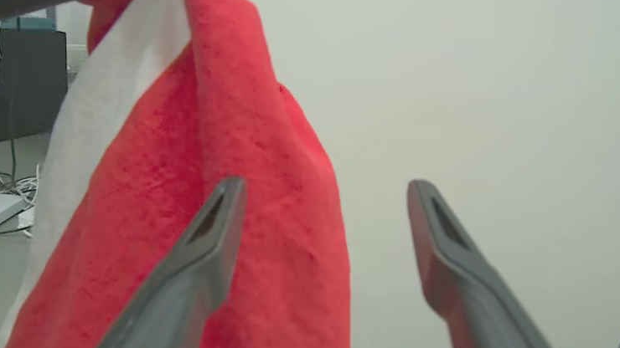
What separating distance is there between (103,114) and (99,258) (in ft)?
0.150

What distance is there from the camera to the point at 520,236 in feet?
1.948

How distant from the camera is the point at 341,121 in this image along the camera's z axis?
0.663 metres

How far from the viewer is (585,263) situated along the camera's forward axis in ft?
1.856

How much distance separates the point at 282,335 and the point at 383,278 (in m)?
0.620

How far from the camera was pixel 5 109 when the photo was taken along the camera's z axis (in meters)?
1.625

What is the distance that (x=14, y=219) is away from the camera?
120.3cm

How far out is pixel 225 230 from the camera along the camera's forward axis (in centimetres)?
8.7

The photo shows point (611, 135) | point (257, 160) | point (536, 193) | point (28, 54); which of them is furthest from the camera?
point (28, 54)

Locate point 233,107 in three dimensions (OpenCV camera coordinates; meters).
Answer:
(-0.021, -0.018, 0.115)

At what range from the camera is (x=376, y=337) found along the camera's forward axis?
2.431ft

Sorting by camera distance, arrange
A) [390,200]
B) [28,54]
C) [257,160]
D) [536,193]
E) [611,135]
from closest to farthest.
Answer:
[257,160], [611,135], [536,193], [390,200], [28,54]

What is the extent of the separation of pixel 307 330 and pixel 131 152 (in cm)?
7.4

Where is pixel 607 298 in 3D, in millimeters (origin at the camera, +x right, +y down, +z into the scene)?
(432, 182, 565)

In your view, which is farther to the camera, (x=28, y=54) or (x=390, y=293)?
(x=28, y=54)

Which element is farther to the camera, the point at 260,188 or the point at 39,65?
the point at 39,65

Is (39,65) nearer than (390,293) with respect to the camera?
No

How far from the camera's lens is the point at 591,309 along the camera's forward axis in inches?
22.76

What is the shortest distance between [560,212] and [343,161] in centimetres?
33.2

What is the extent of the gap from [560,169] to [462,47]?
0.219 m

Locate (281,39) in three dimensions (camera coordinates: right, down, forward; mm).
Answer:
(-47, -219, 669)

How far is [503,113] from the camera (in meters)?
0.562

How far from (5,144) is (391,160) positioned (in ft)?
5.614
